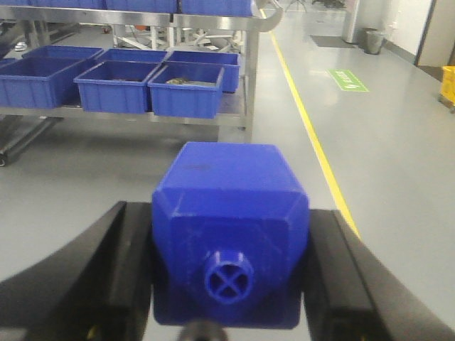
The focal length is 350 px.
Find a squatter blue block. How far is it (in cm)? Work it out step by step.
Location: (229, 206)
Opposite edges: (153, 231), (307, 231)
Apparent size = 307 - 153 = 154 px
Physical size ≈ 4.2 cm
Distance from the camera = focal length * physical size / apparent size = 350 * 4.2 / 154 = 9.5 cm
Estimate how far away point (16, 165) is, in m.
2.042
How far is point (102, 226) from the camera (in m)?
0.096
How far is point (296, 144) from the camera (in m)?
2.421
